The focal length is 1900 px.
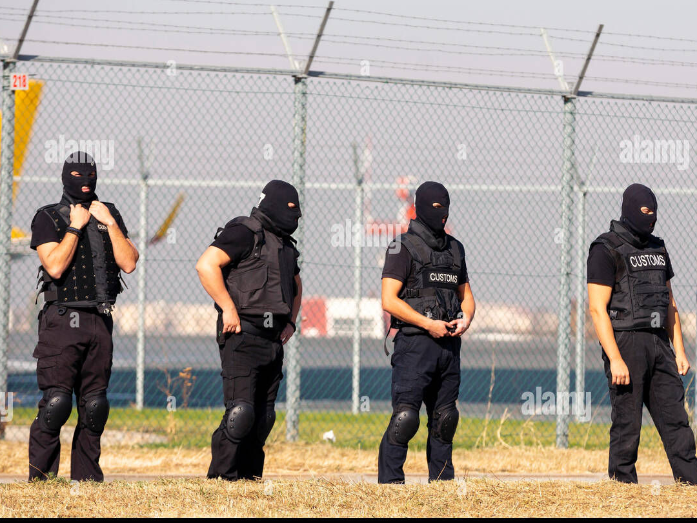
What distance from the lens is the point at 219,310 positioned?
10639mm

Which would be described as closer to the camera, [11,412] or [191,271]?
[11,412]

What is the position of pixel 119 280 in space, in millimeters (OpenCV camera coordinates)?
(-1325, 110, 11012)

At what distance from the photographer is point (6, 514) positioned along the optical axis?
8543 mm

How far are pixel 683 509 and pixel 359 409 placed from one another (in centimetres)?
1299

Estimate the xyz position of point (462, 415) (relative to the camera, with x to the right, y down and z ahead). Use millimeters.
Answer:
(1543, 2085, 25716)

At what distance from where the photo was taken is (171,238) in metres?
17.1

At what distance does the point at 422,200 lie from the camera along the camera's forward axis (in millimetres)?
11302

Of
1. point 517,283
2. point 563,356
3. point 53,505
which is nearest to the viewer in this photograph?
point 53,505

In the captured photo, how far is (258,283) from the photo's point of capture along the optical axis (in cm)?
1079

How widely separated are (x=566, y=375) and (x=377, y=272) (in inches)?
163

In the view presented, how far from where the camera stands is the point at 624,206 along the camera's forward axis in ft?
37.0

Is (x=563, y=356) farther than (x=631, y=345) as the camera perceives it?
Yes

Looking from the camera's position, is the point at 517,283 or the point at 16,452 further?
the point at 517,283

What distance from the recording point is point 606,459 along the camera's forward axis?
1577cm

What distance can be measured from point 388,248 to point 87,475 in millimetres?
2236

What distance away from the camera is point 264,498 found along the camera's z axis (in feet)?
30.5

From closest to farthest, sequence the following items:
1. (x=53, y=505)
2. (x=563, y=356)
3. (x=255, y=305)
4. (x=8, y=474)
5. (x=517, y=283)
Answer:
(x=53, y=505)
(x=255, y=305)
(x=8, y=474)
(x=563, y=356)
(x=517, y=283)

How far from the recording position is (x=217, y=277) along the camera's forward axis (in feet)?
34.6

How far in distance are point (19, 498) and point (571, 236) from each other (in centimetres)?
801

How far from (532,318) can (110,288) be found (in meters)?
16.5

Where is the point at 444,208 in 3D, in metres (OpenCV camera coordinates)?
(0.58, -0.31, 11.34)
